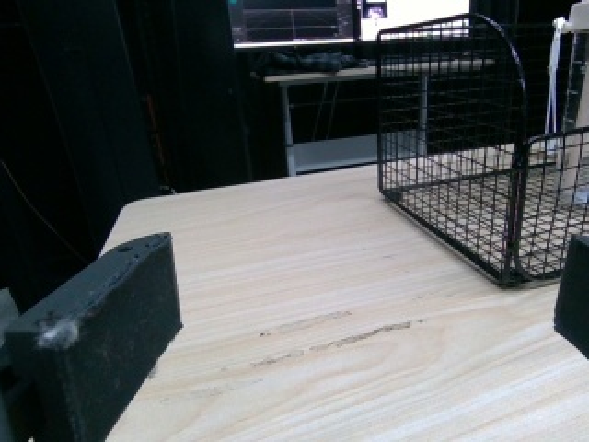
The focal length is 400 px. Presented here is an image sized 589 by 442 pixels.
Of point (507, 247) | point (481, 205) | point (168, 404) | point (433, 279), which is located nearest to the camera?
point (168, 404)

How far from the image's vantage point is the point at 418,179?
0.475 m

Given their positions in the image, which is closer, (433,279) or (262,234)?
(433,279)

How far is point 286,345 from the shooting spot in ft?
0.751

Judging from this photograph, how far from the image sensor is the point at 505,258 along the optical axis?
0.242 metres

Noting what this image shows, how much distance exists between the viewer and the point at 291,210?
429 millimetres

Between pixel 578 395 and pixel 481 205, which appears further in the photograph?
pixel 481 205

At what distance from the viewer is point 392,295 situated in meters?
0.262

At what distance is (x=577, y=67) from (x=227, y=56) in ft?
5.353

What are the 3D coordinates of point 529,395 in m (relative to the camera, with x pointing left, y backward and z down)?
(-0.108, -0.173, 0.080)

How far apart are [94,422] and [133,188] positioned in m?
1.622

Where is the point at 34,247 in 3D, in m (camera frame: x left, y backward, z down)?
(0.866, -1.413, 0.090)

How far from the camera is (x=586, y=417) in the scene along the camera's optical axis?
0.518 ft

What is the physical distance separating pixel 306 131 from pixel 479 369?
7.452 ft

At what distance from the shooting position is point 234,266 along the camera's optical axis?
33.0 centimetres

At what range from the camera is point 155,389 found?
8.25 inches

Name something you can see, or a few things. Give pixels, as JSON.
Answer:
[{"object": "basket mesh", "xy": [457, 129]}]

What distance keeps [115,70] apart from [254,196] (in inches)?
47.59
